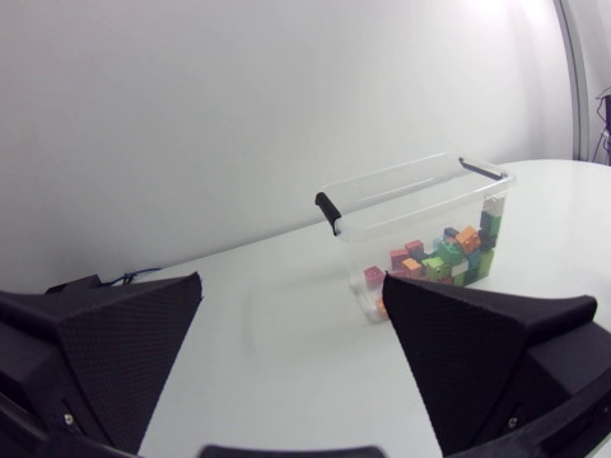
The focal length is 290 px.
1. Depth reading at the spot at pixel <313, 341>?
41.3 cm from the camera.
2. Looking at this photo, what's the depth of the spot at pixel <404, 213>?
50.6 cm from the camera.
3. Does the spot at pixel <368, 256> lie farther from the camera than the spot at pixel <267, 229>?
no
